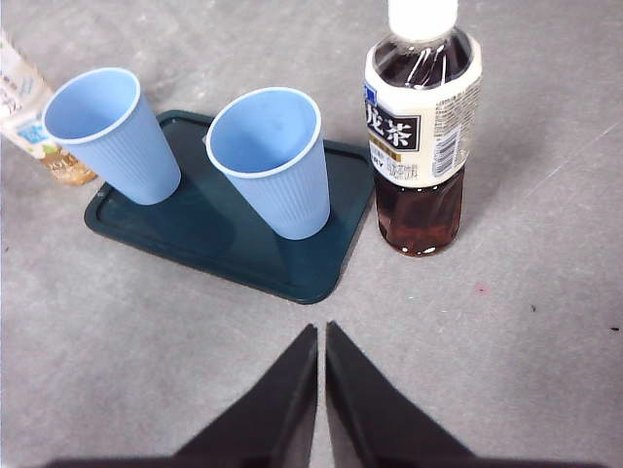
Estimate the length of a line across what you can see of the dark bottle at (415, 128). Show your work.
Actual size ≈ 5.8 cm
Opposite edges: (367, 128), (471, 128)
Size in the image = 471 - 367 = 104 px
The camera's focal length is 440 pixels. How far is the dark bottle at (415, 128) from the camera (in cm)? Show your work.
Distance = focal length * actual size / size in the image = 440 * 5.8 / 104 = 24.5 cm
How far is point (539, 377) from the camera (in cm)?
29.9
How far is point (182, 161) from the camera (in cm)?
45.5
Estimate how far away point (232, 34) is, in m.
0.546
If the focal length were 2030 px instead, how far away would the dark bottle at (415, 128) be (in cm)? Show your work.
Distance = focal length * actual size / size in the image = 2030 * 5.8 / 104 = 113.2 cm
